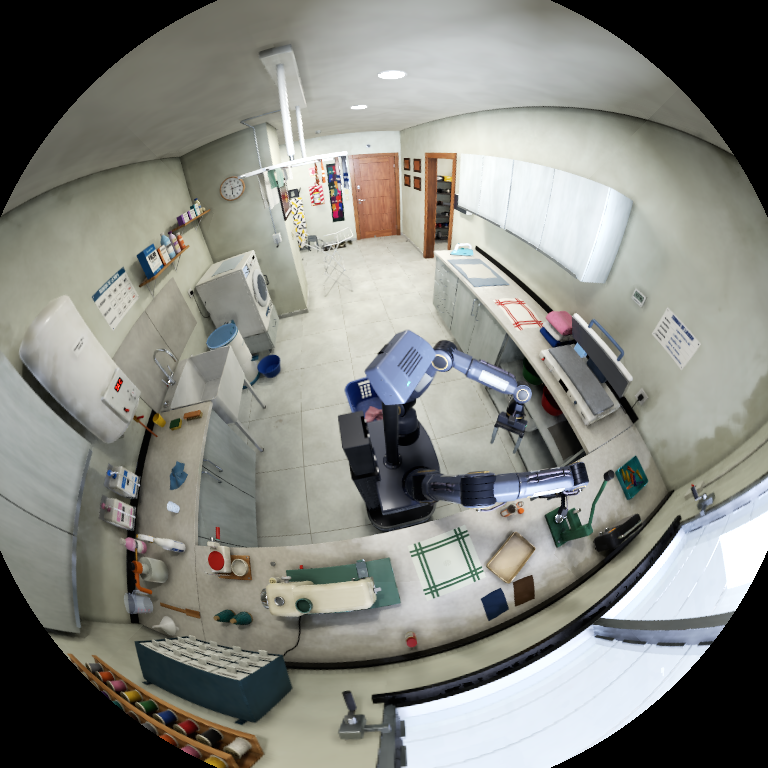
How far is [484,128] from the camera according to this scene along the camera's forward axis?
153.1 centimetres

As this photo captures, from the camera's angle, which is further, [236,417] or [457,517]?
[236,417]

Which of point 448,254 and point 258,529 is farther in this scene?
point 448,254

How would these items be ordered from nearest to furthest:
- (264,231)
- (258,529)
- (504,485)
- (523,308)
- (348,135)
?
1. (504,485)
2. (258,529)
3. (523,308)
4. (264,231)
5. (348,135)

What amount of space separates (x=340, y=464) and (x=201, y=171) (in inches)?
137.85

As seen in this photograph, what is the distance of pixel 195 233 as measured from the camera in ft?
6.464

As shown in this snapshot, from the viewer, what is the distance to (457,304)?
2521 millimetres

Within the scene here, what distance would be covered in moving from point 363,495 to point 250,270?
2.534 meters

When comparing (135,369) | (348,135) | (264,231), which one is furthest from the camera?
(348,135)

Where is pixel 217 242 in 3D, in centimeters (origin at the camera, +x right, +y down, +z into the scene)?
(-205.2, -174.4, 228.9)

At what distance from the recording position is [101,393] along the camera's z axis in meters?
0.624

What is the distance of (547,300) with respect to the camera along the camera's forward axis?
1.816m

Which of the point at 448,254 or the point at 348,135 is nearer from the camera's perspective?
the point at 448,254

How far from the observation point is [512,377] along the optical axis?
0.796 metres

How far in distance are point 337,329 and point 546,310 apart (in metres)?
2.425

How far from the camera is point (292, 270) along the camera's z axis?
2.911m

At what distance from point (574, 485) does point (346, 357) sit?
256.5 cm

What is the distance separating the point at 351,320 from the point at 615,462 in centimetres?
317.9

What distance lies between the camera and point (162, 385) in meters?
1.466

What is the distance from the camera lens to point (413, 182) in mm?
3844

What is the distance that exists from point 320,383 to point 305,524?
56.23 inches

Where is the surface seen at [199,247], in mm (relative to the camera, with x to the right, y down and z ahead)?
(-2167, -1603, 2096)

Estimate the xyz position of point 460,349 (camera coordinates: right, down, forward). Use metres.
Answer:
(0.891, -0.402, 2.829)
